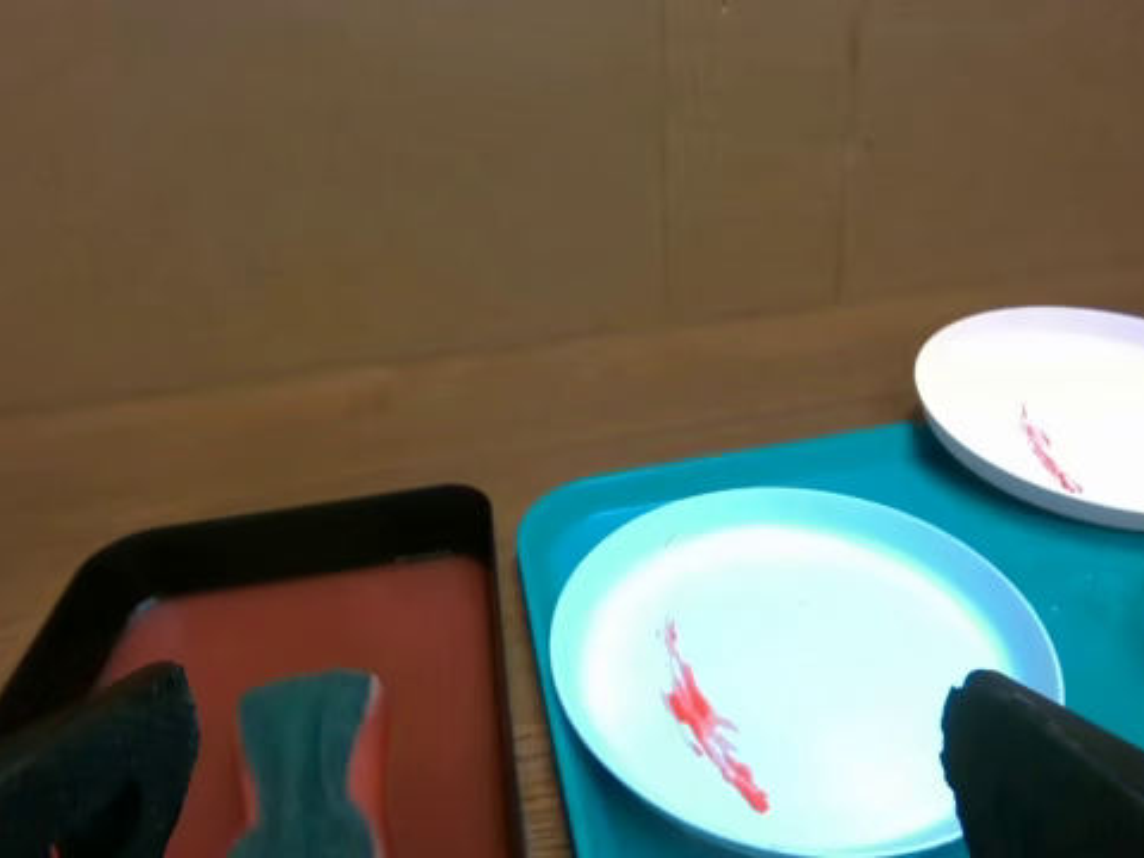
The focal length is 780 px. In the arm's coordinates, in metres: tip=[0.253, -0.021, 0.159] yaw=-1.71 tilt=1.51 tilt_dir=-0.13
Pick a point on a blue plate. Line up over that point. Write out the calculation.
Blue plate: pixel (809, 668)
Where the gripper would land: below the image
Error right in the image ≈ 0.081 m
Error up in the image ≈ 0.154 m
Image right, in the arm's axes = (cos(yaw), sin(yaw)) = (cos(-1.71), sin(-1.71)) = (-0.139, -0.990)
Image up, in the arm's axes = (-sin(yaw), cos(yaw)) = (0.990, -0.139)
Move = error right × image right + error up × image up = 0.081 × (-0.139, -0.990) + 0.154 × (0.990, -0.139) = (0.141, -0.102) m
Goal = tip + move = (0.253, -0.021) + (0.141, -0.102) = (0.394, -0.123) m
Length of the move = √(0.141² + (-0.102)²) = 0.174 m
Lined up already (within 0.02 m)? 0.174 ≥ 0.02, so no
